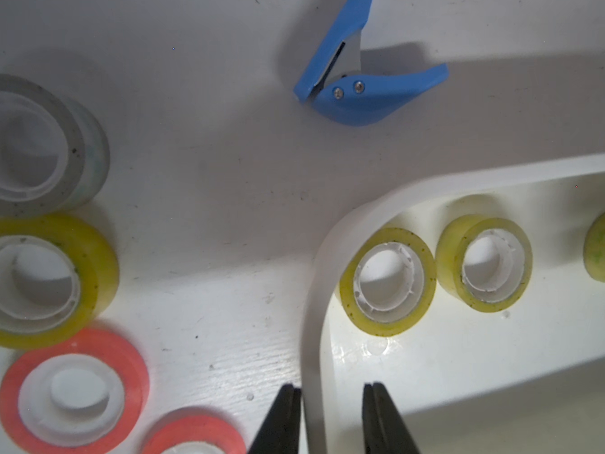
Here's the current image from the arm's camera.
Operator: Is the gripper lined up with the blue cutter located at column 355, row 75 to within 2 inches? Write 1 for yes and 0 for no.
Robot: 0
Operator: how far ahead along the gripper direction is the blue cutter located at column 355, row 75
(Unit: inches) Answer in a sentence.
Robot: Moving straight along its axis, the tool tip reaches the level of the blue cutter located at column 355, row 75 after 3 inches.
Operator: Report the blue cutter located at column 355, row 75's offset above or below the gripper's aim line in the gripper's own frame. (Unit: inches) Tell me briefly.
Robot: It's 3 inches up.
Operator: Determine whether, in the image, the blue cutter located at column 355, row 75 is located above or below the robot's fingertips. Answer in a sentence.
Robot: The blue cutter located at column 355, row 75 appears above the robot's fingertips in the image.
